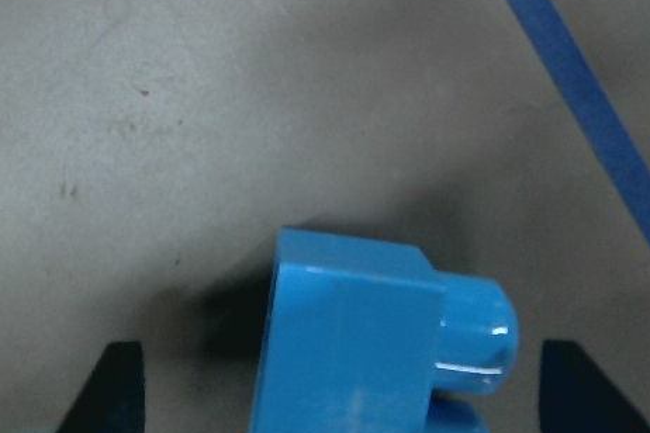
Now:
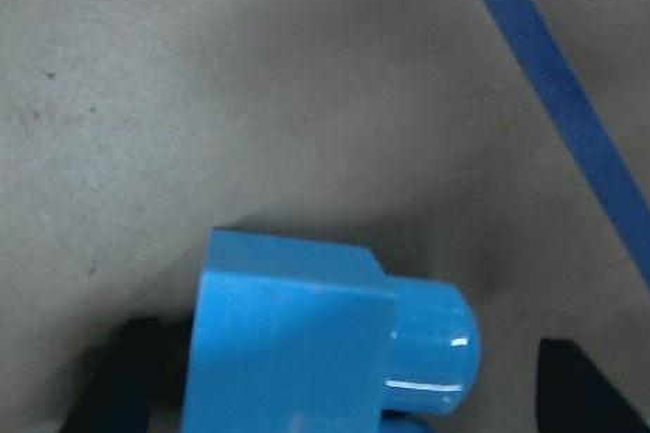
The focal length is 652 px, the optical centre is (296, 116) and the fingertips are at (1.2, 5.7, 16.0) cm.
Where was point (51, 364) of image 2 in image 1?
[138, 343]
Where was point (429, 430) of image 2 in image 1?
[472, 410]
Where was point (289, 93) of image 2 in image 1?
[348, 108]
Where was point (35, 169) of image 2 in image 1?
[131, 173]
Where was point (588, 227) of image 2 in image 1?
[617, 230]
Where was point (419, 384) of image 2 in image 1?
[464, 367]
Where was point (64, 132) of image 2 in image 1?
[155, 142]
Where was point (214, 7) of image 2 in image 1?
[285, 35]
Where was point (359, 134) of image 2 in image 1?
[409, 144]
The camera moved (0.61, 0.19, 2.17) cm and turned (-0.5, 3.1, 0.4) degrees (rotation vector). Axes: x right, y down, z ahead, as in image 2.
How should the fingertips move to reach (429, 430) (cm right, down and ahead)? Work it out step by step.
Same point in image 1: (472, 410)
Lens distortion: small
Corrected for the turn = (472, 410) rotated by (0.5, -3.1, -0.4) degrees = (436, 398)
Parallax in y = 398 - 430 = -32 px
Pixels from centre = 398 - 116 = 282 px
Depth = (focal length · move down - pixels from centre · move ahead) / parallax = (652 · 0.19 - 282 · 2.17) / (-32) = (123.88 - 611.94) / (-32) = -488.06 / (-32) = 15.3 cm
Right of the camera = (x - centre x) · depth / focal length = (429 - 296) · 15.3 / 652 = 3.1 cm
Down from the camera = (y - centre y) · depth / focal length = (430 - 116) · 15.3 / 652 = 7.4 cm
From the fingertips = (right, down, depth) - fingertips = (3.1, 7.4, 15.3) - (1.2, 5.7, 16.0) = (1.9, 1.7, -0.7) cm
Between the fingers? maybe
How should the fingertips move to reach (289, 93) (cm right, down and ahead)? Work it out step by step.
Same point in image 1: (348, 108)
Lens distortion: small
Corrected for the turn = (348, 108) rotated by (0.5, -3.1, -0.4) degrees = (313, 102)
Parallax in x = 313 - 289 = 24 px
Pixels from centre = 313 - 296 = 17 px
Depth = (focal length · move right - pixels from centre · move ahead) / parallax = (652 · 0.61 - 17 · 2.17) / 24 = (397.72 - 36.89) / 24 = 360.83 / 24 = 15.0 cm
Right of the camera = (x - centre x) · depth / focal length = (289 - 296) · 15.0 / 652 = -0.2 cm
Down from the camera = (y - centre y) · depth / focal length = (93 - 116) · 15.0 / 652 = -0.5 cm
From the fingertips = (right, down, depth) - fingertips = (-0.2, -0.5, 15.0) - (1.2, 5.7, 16.0) = (-1.4, -6.2, -1.0) cm
Between the fingers? no
